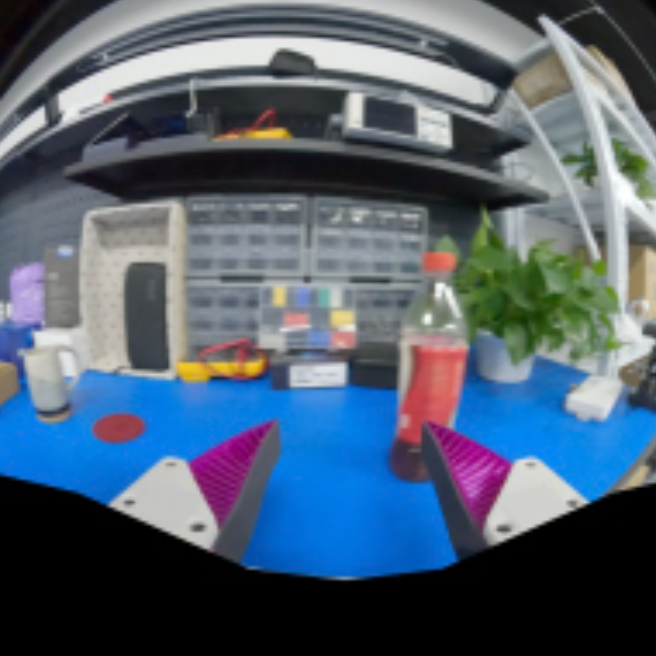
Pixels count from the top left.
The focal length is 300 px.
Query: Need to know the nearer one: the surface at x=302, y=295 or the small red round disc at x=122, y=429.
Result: the small red round disc at x=122, y=429
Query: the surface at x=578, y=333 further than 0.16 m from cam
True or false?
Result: true
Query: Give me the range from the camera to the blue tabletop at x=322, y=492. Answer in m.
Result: 0.267 m
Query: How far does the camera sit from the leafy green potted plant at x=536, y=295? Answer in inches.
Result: 15.1 in
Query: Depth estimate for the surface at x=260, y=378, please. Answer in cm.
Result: 60.0 cm
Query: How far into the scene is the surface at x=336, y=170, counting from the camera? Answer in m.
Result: 0.601 m
